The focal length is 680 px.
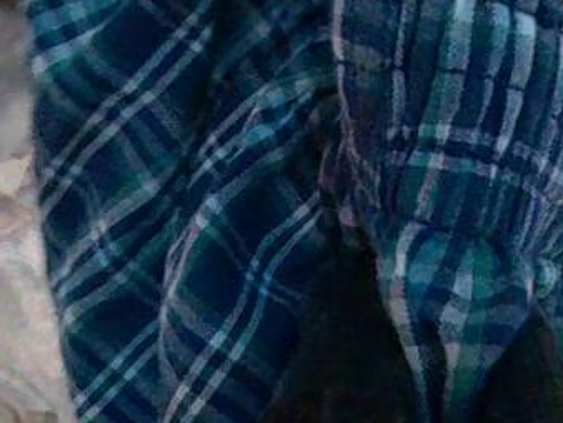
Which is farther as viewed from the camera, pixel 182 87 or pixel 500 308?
pixel 182 87

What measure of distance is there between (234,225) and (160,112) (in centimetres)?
2.7

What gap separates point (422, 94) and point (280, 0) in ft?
0.148

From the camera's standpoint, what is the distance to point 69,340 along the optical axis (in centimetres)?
11.7

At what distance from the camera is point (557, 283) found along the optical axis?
98mm

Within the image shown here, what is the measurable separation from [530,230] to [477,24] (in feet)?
0.080

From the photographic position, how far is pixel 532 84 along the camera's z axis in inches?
2.79

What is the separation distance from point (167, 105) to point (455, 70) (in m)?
0.058

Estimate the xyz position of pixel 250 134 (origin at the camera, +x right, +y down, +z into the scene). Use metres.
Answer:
(-0.004, -0.012, 0.103)

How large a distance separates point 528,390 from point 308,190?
4.6 centimetres

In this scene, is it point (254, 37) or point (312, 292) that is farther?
point (254, 37)

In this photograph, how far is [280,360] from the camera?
0.091 meters

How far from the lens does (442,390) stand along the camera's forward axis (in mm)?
64

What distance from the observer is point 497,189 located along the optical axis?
0.072 metres

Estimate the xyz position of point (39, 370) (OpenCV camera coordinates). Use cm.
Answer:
(-32.2, 21.5, 94.0)

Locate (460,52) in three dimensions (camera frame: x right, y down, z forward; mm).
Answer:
(19, -17, 69)

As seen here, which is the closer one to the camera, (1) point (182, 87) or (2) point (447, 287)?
(2) point (447, 287)

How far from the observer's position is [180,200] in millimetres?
112

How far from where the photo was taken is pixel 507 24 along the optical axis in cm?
6.8

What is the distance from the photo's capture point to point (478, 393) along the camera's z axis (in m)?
0.064
